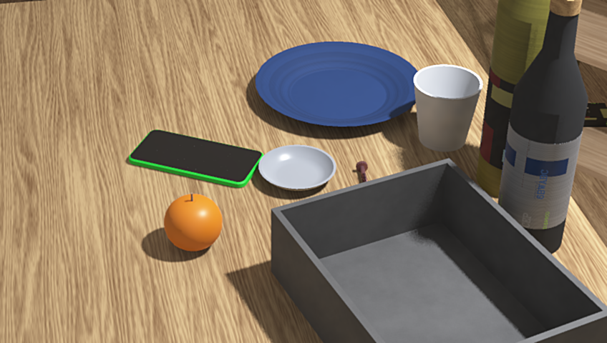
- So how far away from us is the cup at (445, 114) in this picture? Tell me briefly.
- Roughly 4.5 ft.
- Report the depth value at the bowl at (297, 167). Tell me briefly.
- The camera is 4.5 ft from the bowl at (297, 167).
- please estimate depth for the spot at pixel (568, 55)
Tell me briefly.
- 3.7 ft, roughly.
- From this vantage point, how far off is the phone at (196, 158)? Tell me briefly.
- It's about 4.5 ft away.
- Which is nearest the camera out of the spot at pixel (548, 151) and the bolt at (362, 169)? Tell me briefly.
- The spot at pixel (548, 151), by the look of it.
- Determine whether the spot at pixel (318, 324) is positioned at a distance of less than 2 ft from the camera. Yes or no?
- no
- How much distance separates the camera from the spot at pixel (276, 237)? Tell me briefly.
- It's about 3.9 ft away.
